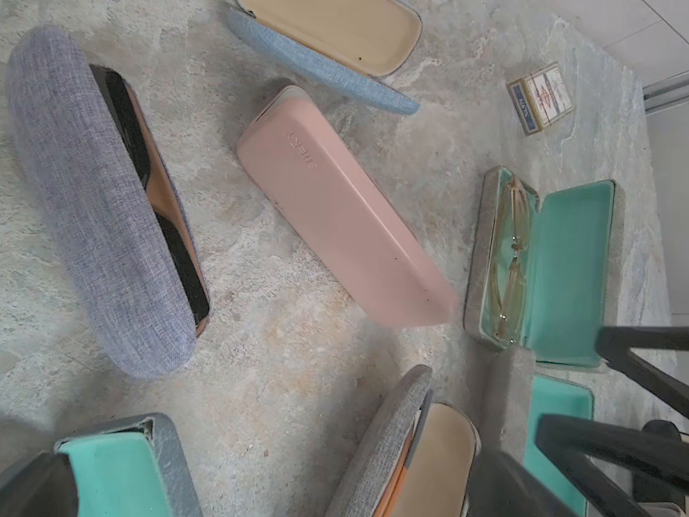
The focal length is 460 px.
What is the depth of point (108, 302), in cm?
20.7
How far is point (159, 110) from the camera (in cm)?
29.4
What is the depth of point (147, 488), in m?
0.20
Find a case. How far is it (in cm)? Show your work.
Pixel: (295, 156)
Opposite edges: (261, 113), (425, 325)
Span in pixels = sqrt((425 - 261)^2 + (325 - 113)^2) = 268 px
True span: about 17.3 cm
Distance = focal length * true span / span in pixels = 460 * 17.3 / 268 = 29.7 cm
